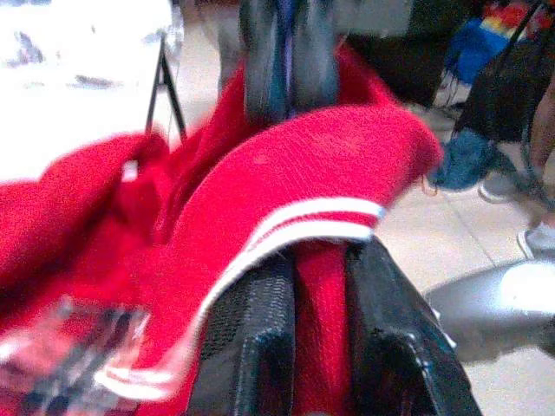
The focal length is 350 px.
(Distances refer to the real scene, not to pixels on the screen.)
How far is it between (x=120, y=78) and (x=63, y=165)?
352mm

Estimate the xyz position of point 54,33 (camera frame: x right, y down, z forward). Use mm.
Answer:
(-361, -282, 549)

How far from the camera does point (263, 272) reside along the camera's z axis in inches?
2.62

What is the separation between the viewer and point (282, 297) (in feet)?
0.205

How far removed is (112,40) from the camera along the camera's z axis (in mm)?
576

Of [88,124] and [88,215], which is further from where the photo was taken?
[88,124]

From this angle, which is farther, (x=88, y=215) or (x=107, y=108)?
(x=107, y=108)

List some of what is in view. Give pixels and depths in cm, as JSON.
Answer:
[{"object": "red garment", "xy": [286, 182], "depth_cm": 7.0}]

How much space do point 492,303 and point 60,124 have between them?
563 mm

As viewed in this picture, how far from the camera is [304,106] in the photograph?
0.340ft

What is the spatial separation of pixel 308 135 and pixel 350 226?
2.1cm

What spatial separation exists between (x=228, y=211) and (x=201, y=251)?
11 mm

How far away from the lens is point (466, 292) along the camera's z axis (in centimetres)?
40.5

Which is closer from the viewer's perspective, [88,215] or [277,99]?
[277,99]

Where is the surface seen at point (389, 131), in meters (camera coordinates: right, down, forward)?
(0.024, -0.017, 0.076)

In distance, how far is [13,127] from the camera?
0.449 meters

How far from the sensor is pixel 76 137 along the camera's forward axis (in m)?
0.433

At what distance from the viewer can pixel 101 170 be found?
0.241 meters
